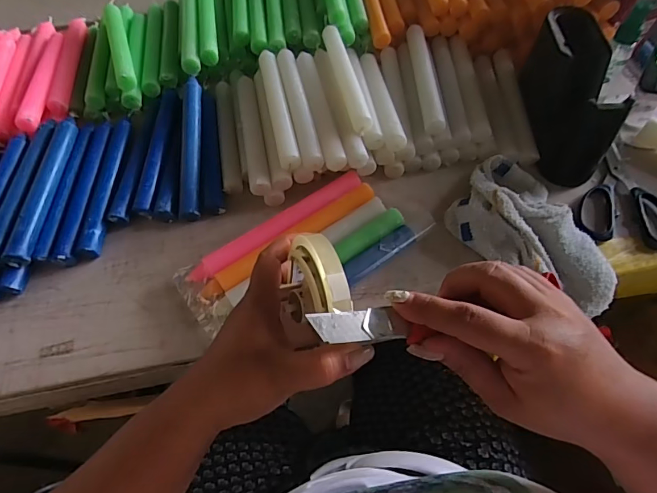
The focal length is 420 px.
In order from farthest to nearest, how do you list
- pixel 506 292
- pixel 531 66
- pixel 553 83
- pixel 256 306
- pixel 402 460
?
1. pixel 531 66
2. pixel 553 83
3. pixel 402 460
4. pixel 256 306
5. pixel 506 292

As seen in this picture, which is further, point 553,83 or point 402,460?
point 553,83

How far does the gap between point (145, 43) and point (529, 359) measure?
2.061 feet

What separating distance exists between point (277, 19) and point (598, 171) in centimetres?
45.1

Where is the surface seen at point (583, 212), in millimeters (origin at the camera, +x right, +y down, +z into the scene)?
(272, -36, 449)

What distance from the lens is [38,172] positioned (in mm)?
466

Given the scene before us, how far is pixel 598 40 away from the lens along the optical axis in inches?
18.07

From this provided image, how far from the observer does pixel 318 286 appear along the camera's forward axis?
0.25 meters

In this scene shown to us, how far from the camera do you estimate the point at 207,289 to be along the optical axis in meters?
0.41

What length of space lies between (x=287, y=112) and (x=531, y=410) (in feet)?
1.26

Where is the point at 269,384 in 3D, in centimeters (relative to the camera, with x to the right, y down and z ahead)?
(-3.3, 7.7, 23.6)

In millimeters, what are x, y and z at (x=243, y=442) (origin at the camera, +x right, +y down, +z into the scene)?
(-99, 229, 492)

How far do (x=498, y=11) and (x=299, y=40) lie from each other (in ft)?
0.86

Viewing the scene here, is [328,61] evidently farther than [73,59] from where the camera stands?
No

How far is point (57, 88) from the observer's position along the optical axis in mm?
553

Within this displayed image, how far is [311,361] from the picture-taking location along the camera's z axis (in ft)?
0.78

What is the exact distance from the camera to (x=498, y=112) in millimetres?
528

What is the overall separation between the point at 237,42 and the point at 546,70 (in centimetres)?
39.0

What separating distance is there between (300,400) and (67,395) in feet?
2.54

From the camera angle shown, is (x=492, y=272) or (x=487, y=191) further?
(x=487, y=191)

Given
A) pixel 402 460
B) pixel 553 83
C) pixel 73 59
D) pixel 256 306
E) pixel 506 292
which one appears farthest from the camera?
pixel 73 59

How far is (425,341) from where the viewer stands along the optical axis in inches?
9.61

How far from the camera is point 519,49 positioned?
57.2cm
